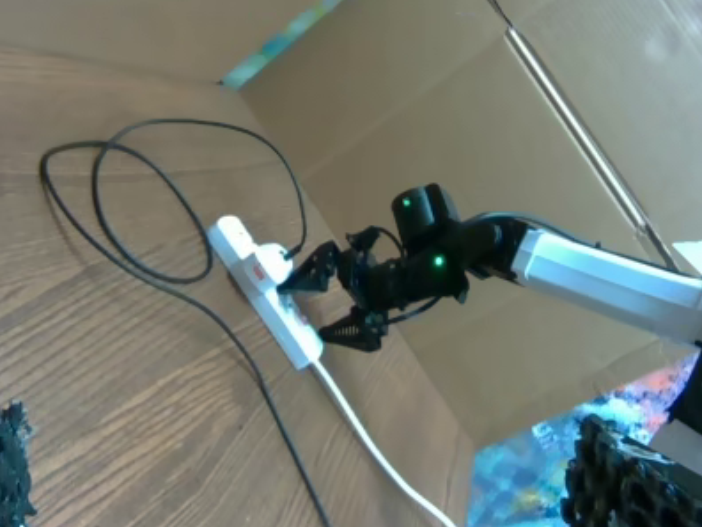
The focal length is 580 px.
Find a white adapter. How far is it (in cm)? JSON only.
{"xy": [259, 267], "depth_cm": 66.8}
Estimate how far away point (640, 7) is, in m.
0.87
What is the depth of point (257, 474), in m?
0.54
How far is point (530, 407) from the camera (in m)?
1.02
